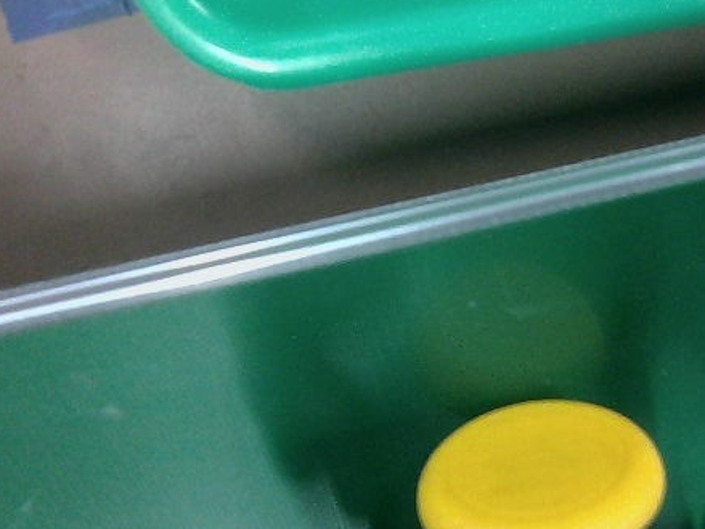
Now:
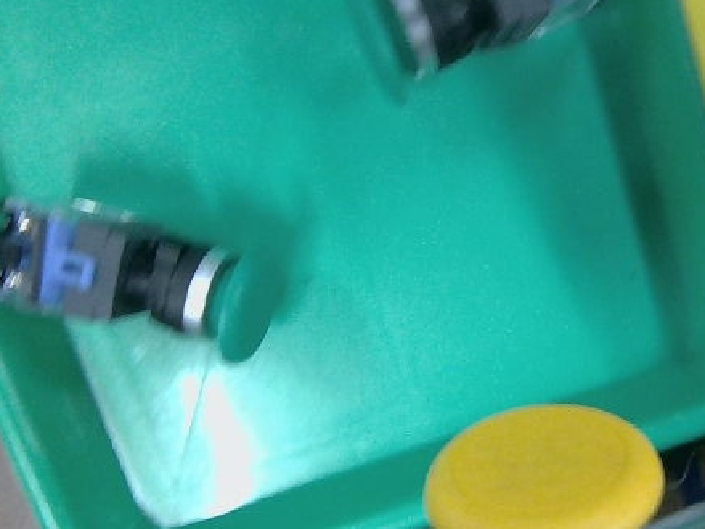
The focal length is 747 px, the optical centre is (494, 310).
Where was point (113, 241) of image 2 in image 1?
out of view
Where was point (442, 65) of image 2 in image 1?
out of view
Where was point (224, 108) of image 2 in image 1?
out of view
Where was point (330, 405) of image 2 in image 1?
out of view
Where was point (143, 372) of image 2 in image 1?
out of view
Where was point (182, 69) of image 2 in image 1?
out of view
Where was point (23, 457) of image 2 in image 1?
out of view
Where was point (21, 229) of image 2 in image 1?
out of view
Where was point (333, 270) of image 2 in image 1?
out of view
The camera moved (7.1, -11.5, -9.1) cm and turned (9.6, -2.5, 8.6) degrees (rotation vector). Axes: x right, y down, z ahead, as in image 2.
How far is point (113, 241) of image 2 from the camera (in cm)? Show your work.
In image 1: out of view, so can't triangulate
Estimated depth ≈ 22.0 cm
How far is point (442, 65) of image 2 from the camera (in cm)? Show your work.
In image 1: out of view, so can't triangulate
Estimated depth ≈ 22.5 cm
